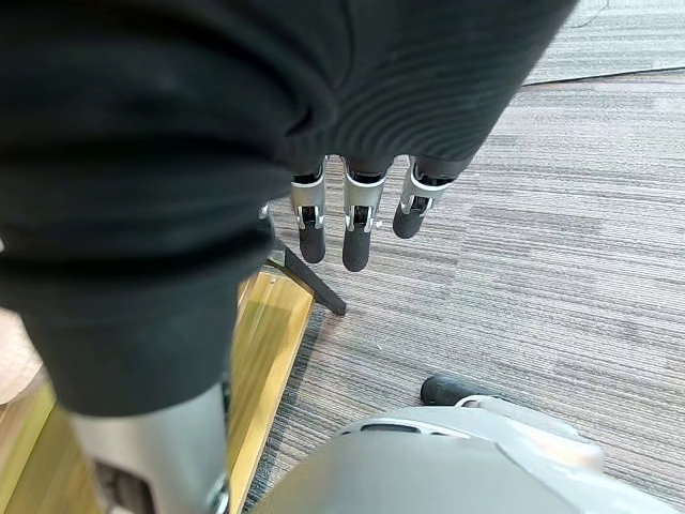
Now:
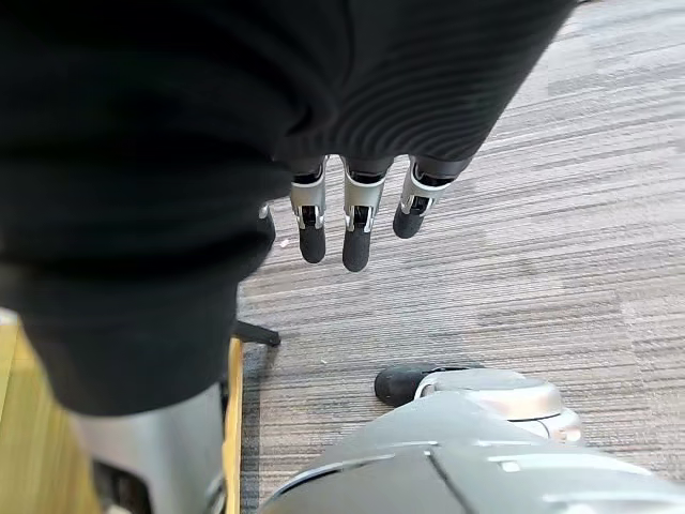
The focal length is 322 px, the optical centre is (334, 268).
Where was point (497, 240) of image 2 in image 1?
[606, 292]
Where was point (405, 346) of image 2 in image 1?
[465, 363]
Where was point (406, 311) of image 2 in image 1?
[479, 329]
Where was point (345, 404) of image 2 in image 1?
[386, 393]
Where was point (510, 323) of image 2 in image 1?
[589, 382]
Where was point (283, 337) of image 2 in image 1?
[348, 310]
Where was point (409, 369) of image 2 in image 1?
[462, 385]
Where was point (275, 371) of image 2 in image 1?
[332, 338]
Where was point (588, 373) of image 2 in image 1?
[658, 464]
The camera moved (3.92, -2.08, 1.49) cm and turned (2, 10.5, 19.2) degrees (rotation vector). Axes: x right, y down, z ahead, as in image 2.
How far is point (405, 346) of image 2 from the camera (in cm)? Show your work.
In image 1: (465, 363)
Lens distortion: small
With the camera's turn undone = (465, 363) rotated by (-2, -10.5, -19.2) degrees = (426, 332)
Shift in x = 426 - 405 = 21 px
Pixels from centre = 426 - 334 = 92 px
Depth = (focal length * move right - pixels from centre * move ahead) / shift = (322 * 3.92 - 92 * 1.49) / 21 = (1262.24 - 137.08) / 21 = 1125.16 / 21 = 53.6 cm
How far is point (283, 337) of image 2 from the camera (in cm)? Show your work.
In image 1: (348, 310)
Lens distortion: small
With the camera's turn undone = (348, 310) rotated by (-2, -10.5, -19.2) degrees = (305, 324)
Shift in x = 305 - 283 = 22 px
Pixels from centre = 305 - 334 = -29 px
Depth = (focal length * move right - pixels from centre * move ahead) / shift = (322 * 3.92 - (-29) * 1.49) / 22 = (1262.24 - (-43.21)) / 22 = 1305.45 / 22 = 59.3 cm
